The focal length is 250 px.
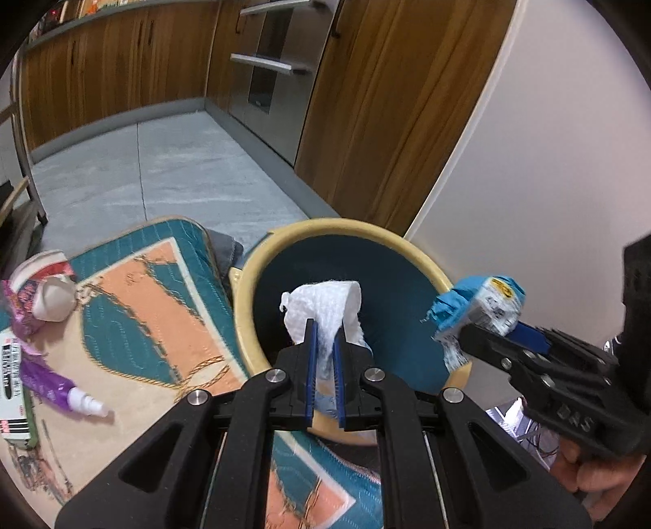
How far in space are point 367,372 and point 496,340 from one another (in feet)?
0.303

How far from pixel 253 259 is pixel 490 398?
1.321 ft

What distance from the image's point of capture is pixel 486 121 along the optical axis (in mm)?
193

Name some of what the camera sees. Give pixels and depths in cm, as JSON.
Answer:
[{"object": "white crumpled tissue", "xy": [326, 301], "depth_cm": 12.3}, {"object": "teal-and-orange patterned mat", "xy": [155, 309], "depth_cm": 20.4}]

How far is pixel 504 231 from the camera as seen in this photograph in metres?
0.227

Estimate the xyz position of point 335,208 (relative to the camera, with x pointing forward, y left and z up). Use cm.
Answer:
(61.2, -3.1, 14.6)

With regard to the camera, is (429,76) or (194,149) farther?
(194,149)

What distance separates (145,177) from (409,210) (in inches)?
33.71

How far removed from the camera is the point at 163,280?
22.5cm

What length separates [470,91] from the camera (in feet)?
0.857

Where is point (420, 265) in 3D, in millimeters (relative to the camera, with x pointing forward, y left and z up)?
(313, -129, 2)

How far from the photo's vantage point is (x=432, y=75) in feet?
0.965

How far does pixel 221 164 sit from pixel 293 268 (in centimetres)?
73.9

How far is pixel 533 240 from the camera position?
0.654 ft

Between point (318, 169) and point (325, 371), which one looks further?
point (318, 169)

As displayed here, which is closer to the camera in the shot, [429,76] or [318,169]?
[429,76]

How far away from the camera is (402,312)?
35.4cm

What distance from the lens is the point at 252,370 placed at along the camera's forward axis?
0.561 feet
